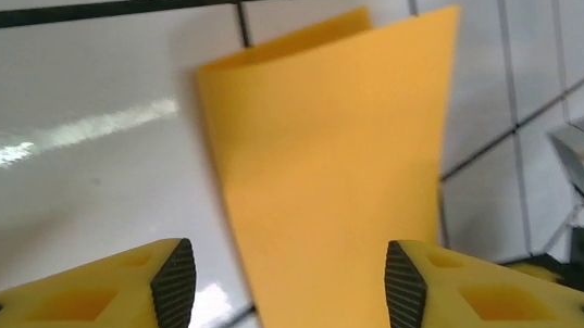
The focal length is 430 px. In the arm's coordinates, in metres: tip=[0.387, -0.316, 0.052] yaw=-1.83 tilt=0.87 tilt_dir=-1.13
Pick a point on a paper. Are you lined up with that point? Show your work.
Paper: pixel (325, 115)
Spot straight below the gripper: (190, 225)
Error right in the image ≈ 0.045 m
Error up in the image ≈ 0.033 m
Image right, in the arm's axes = (cos(yaw), sin(yaw)) = (cos(-1.83), sin(-1.83)) = (-0.256, -0.967)
Image up, in the arm's axes = (-sin(yaw), cos(yaw)) = (0.967, -0.256)
Move = error right × image right + error up × image up = 0.045 × (-0.256, -0.967) + 0.033 × (0.967, -0.256) = (0.020, -0.052) m
Goal = tip + move = (0.387, -0.316) + (0.020, -0.052) = (0.407, -0.368) m
Length of the move = √(0.020² + (-0.052)²) = 0.056 m
Lined up (within 0.02 m)? 0.056 ≥ 0.02, so no
